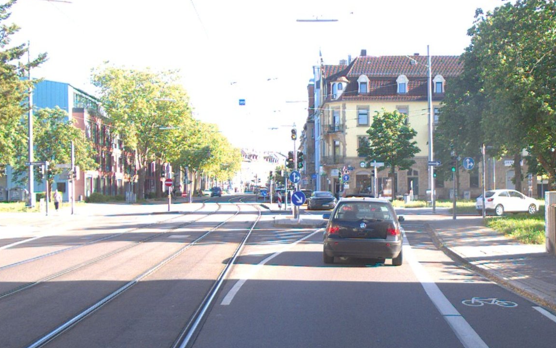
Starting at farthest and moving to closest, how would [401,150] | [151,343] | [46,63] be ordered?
[401,150], [46,63], [151,343]

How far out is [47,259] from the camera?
59.7 ft

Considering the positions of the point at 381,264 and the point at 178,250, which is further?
the point at 178,250

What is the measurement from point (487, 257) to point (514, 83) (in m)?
8.79

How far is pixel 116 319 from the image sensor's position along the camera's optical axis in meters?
9.59

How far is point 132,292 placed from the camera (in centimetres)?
1215

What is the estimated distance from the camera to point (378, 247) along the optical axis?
50.0ft

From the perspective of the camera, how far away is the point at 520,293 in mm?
11873

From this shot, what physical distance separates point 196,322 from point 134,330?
921mm

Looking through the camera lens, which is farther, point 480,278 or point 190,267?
point 190,267

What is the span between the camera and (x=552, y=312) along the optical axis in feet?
32.6

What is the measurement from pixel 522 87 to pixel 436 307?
1481 cm

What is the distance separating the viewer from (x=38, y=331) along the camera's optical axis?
29.2 ft

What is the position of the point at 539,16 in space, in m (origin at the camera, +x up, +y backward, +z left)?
(4.94, -24.81, -8.54)

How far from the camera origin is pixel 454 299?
1111 cm

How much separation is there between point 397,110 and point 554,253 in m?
61.3

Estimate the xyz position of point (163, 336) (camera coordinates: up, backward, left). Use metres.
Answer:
(-1.62, -8.25, 1.19)

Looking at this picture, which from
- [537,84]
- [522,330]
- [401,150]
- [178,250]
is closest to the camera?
[522,330]

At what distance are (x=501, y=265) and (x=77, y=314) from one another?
8.88 metres

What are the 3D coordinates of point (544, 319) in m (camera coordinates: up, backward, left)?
(-1.72, -9.35, -3.30)

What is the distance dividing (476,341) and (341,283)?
16.7 feet

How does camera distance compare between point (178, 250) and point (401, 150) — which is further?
point (401, 150)

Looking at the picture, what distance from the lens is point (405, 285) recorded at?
41.9 ft
